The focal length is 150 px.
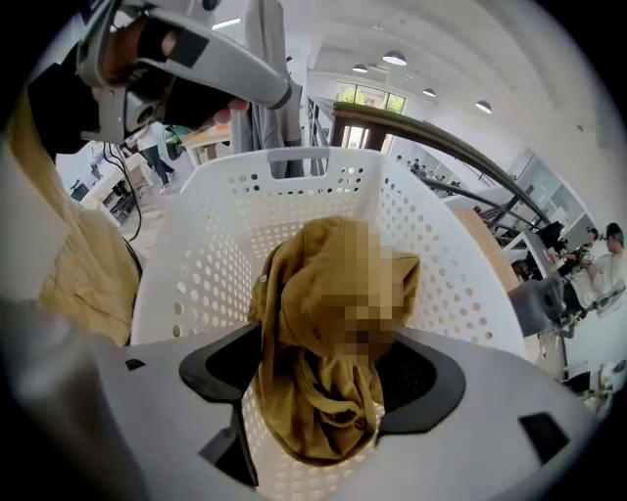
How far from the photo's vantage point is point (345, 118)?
1.230 feet

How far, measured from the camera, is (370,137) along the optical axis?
0.44m

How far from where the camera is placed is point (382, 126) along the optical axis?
0.39 metres

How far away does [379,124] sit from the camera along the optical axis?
382 mm

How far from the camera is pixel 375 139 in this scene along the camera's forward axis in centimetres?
44.0
